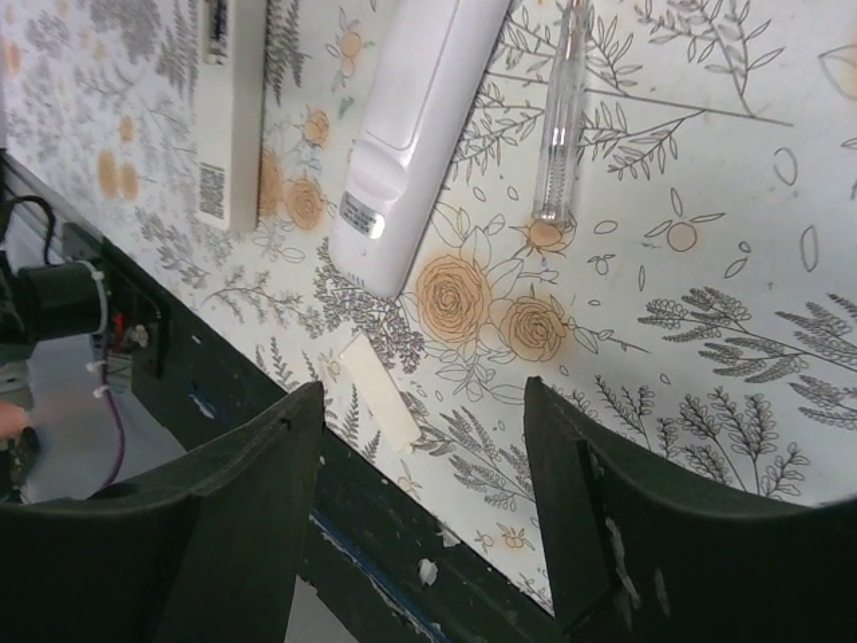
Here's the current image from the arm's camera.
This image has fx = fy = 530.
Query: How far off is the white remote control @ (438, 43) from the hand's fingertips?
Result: 13.1 cm
